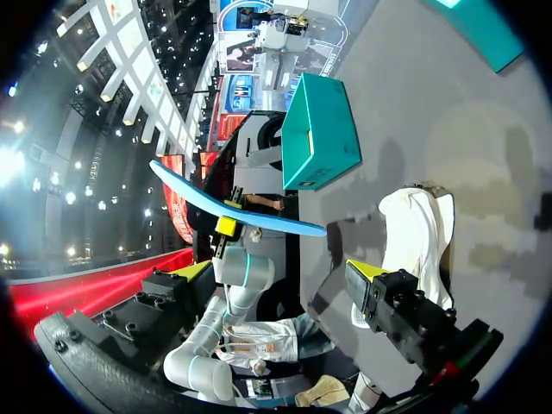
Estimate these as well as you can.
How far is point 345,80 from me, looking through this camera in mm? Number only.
476

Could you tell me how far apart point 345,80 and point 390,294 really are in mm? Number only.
615

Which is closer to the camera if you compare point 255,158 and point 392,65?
point 392,65

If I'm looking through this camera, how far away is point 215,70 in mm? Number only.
6409

